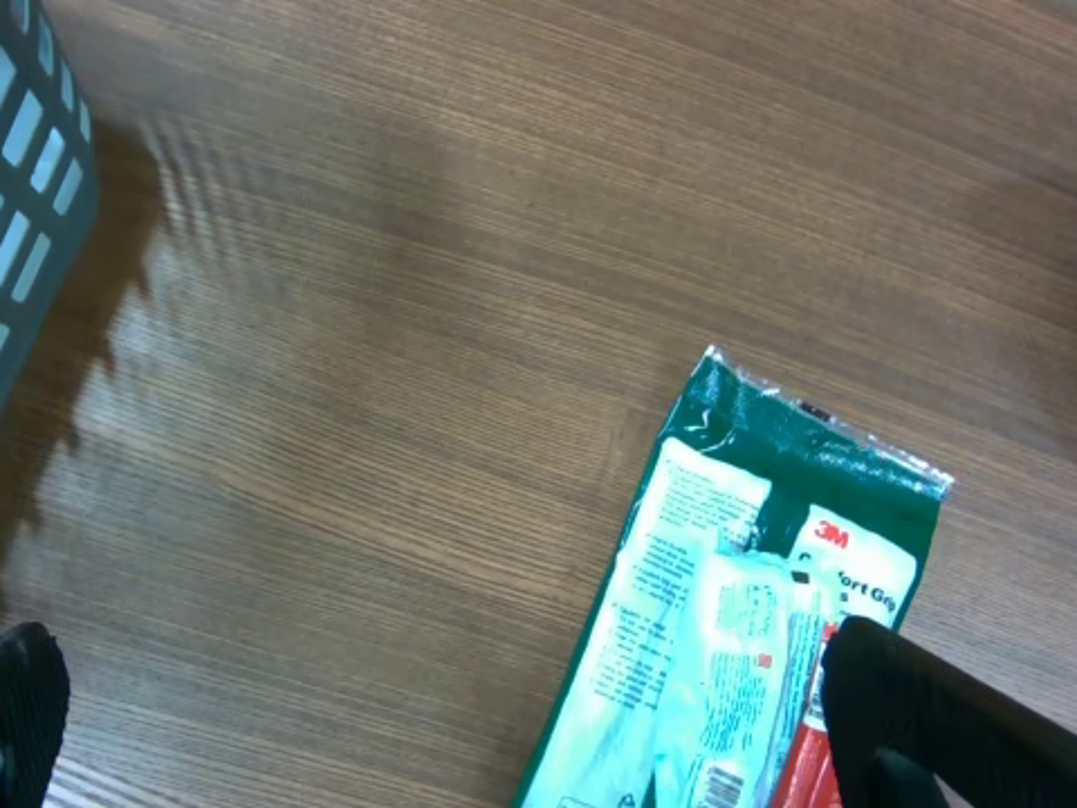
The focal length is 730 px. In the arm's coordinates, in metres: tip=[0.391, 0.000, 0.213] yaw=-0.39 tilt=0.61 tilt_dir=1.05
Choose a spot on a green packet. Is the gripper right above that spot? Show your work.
Green packet: pixel (770, 481)
Where the gripper would land: (395, 558)
Offset right in the picture ≈ 0.165 m
Offset up in the picture ≈ 0.034 m
Picture right, in the arm's axes = (cos(yaw), sin(yaw)) = (cos(-0.39), sin(-0.39)) = (0.925, -0.380)
Picture up, in the arm's axes = (-sin(yaw), cos(yaw)) = (0.380, 0.925)
Move = offset right × picture right + offset up × picture up = 0.165 × (0.925, -0.380) + 0.034 × (0.380, 0.925) = (0.166, -0.031) m
New position = tip + move = (0.391, 0.000) + (0.166, -0.031) = (0.557, -0.031) m
Length of the move = √(0.166² + (-0.031)²) = 0.169 m
Lined up (within 0.02 m)? 0.169 ≥ 0.02, so no
